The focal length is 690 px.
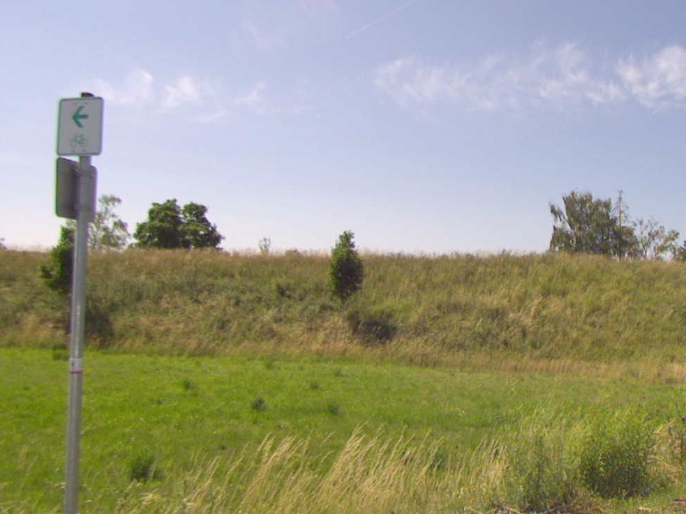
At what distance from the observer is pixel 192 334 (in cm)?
4121

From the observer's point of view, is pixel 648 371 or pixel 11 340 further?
pixel 11 340

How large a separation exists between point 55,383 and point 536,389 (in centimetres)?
1740

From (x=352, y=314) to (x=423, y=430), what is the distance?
79.5ft

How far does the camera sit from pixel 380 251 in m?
47.5

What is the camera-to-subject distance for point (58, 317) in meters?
43.7

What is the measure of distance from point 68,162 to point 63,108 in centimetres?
30

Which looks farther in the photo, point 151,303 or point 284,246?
point 284,246

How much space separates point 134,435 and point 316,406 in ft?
17.4

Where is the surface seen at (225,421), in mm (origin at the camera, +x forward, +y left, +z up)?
(18260, 2953, -4070)

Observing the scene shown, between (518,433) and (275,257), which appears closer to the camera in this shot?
(518,433)

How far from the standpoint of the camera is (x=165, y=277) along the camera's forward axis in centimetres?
4649

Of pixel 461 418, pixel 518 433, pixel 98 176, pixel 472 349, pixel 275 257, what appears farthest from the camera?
pixel 275 257

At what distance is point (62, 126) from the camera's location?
4059 millimetres

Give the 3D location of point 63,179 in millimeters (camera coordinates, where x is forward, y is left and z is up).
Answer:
(3921, 1410, 375)

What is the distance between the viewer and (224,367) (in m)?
34.1

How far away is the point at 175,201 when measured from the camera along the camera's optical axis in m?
67.3

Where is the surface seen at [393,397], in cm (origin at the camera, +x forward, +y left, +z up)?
(2337, -172, -460)

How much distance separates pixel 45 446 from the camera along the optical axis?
49.1ft

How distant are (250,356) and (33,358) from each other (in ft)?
32.7

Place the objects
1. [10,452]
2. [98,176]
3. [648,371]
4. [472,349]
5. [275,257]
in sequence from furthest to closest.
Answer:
[275,257] → [472,349] → [648,371] → [10,452] → [98,176]

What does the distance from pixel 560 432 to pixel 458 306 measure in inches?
998

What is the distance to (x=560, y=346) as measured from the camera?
37.9m
